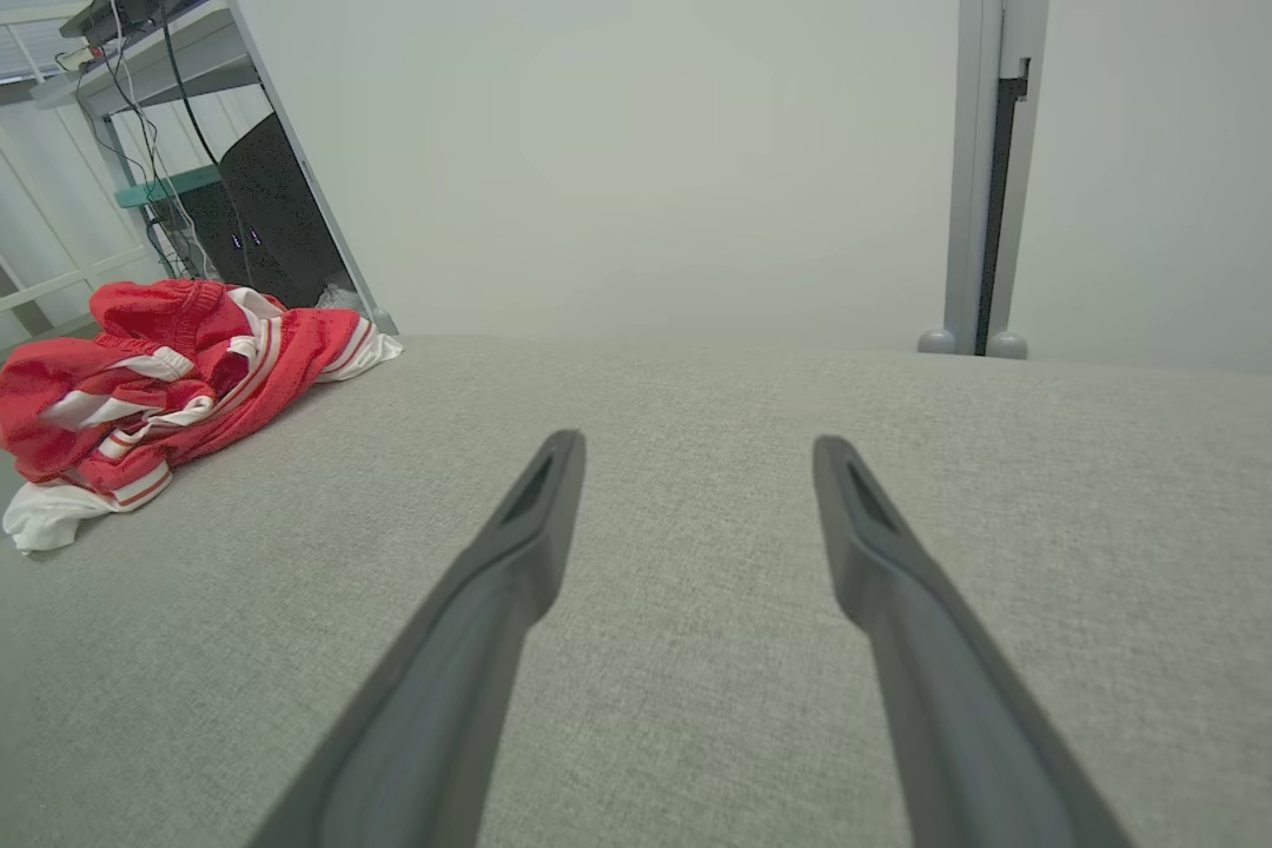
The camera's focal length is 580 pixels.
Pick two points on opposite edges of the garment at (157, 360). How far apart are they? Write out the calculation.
True span ≈ 13.9 cm
Endpoints: (112, 284), (210, 451)
Span in the image = √((210 - 112)² + (451 - 284)²) = 194 px
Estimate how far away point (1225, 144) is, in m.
0.445
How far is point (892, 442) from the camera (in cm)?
28.5
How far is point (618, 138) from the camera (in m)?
0.676
